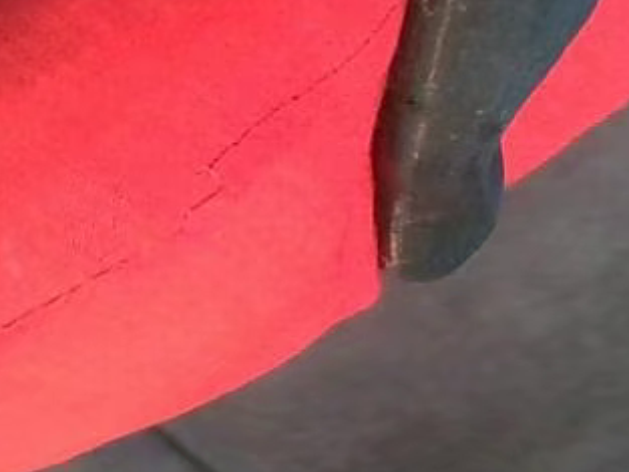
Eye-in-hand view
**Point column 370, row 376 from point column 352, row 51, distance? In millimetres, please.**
612 mm.

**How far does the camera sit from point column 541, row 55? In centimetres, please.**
6 cm.

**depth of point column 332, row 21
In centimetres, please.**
6 cm.

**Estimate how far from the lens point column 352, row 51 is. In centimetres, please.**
6 cm.

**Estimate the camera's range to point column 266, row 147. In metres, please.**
0.06 m.

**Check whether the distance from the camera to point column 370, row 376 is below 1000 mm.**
Yes.

